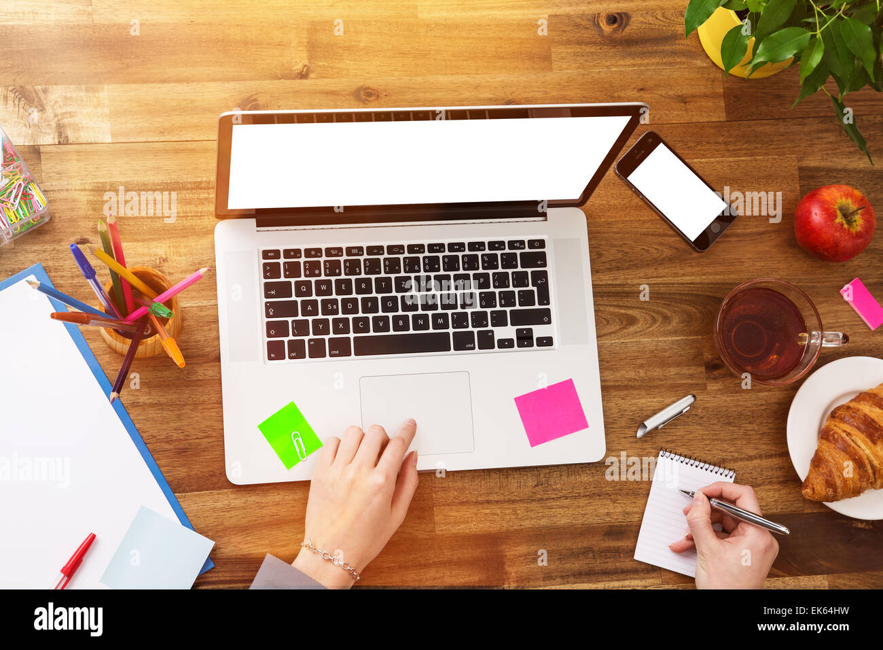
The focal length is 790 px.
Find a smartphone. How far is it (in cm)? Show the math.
Pixel: (674, 191)
Edges: (632, 147), (720, 235)
Size in pixels = √((720 - 632)² + (235 - 147)²) = 124 px
Real size ≈ 12.3 cm
Depth = focal length × real size / size in pixels = 790 × 12.3 / 124 = 78.4 cm
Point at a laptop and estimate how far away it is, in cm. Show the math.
Pixel: (409, 277)
Edges: (221, 326), (585, 234)
Size in pixels = √((585 - 221)² + (326 - 234)²) = 375 px
Real size ≈ 34.6 cm
Depth = focal length × real size / size in pixels = 790 × 34.6 / 375 = 72.9 cm
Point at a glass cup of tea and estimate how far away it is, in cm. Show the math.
Pixel: (771, 332)
Edges: (716, 318), (845, 343)
Size in pixels = √((845 - 716)² + (343 - 318)²) = 131 px
Real size ≈ 12.7 cm
Depth = focal length × real size / size in pixels = 790 × 12.7 / 131 = 76.6 cm
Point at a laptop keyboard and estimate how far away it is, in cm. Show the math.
Pixel: (406, 298)
Edges: (263, 309), (549, 293)
Size in pixels = √((549 - 263)² + (309 - 293)²) = 286 px
Real size ≈ 26.6 cm
Depth = focal length × real size / size in pixels = 790 × 26.6 / 286 = 73.5 cm
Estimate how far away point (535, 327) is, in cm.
73.9
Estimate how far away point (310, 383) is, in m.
0.720
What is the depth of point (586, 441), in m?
0.745
